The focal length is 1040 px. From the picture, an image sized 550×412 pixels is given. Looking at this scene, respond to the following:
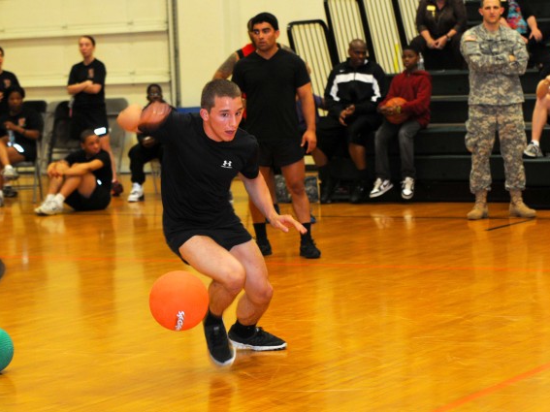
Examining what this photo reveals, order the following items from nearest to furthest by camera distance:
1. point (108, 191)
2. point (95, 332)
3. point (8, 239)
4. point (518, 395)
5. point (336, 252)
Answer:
point (518, 395) < point (95, 332) < point (336, 252) < point (8, 239) < point (108, 191)

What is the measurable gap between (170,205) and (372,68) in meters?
7.87

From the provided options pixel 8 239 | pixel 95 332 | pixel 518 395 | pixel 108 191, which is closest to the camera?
pixel 518 395

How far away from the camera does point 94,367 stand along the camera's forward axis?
17.1ft

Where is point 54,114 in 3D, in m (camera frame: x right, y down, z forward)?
(-3.56, -1.48, 16.72)

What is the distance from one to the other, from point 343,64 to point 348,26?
2.99 m

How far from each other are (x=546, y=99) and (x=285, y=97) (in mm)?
4010

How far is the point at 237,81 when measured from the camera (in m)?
8.72

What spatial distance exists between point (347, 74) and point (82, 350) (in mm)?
7898

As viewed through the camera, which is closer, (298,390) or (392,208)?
(298,390)

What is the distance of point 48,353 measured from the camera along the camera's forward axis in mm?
5536

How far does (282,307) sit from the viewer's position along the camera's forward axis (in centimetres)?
662

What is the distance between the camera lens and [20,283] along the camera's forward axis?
7.89m

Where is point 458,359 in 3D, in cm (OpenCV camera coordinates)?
(91, 76, 516)

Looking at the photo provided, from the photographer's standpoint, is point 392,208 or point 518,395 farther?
point 392,208

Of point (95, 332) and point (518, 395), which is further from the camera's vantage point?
point (95, 332)

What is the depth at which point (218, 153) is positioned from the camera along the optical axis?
531 centimetres

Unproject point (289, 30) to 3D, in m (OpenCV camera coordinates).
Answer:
(0.20, -2.42, 14.27)

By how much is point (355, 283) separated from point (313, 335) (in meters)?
1.64

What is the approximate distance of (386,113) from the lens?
41.0 feet

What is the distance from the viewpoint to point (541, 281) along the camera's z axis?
23.5ft

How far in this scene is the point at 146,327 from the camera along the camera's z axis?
6.17m

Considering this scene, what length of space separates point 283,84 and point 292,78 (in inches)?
4.2
